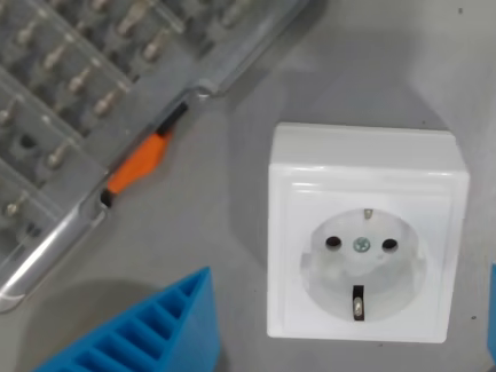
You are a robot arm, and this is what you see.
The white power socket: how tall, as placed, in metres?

~0.050 m.

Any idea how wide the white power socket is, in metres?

~0.060 m.

